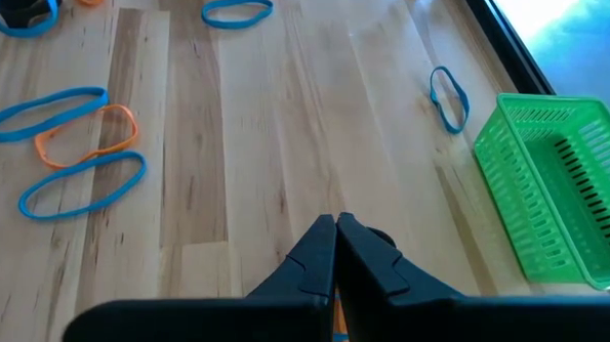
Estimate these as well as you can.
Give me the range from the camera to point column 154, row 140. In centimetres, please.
24.8 centimetres
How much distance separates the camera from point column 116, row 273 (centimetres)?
20.1 centimetres
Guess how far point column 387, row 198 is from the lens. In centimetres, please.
26.6 centimetres
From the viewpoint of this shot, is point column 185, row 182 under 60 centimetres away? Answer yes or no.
yes
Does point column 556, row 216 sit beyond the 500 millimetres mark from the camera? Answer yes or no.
no
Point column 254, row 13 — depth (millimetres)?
337 millimetres
